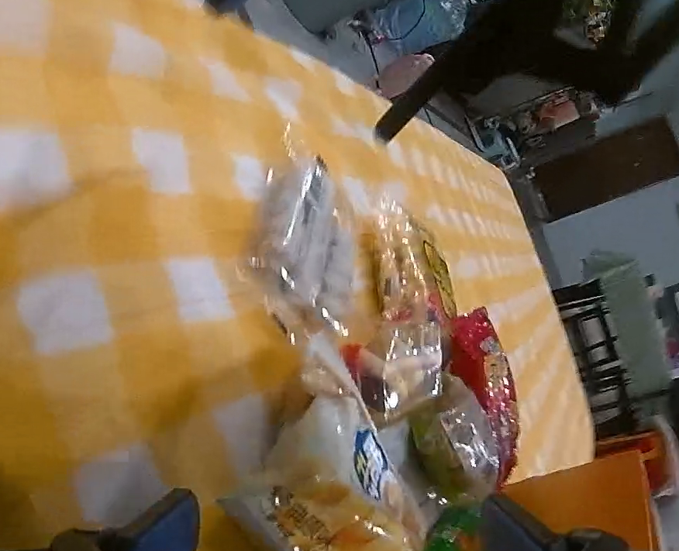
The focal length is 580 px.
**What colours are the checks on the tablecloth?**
Yellow and white

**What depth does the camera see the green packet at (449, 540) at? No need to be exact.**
~0.25 meters.

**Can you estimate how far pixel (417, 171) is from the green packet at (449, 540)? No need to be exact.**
~0.35 meters.

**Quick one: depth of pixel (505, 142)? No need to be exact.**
~4.28 meters.

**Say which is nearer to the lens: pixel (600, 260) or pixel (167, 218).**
Pixel (167, 218).

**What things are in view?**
Several plastic-wrapped packets, a checked tablecloth, an orange box-like object, two gripper fingers and a cluttered room behind.

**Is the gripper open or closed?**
Open

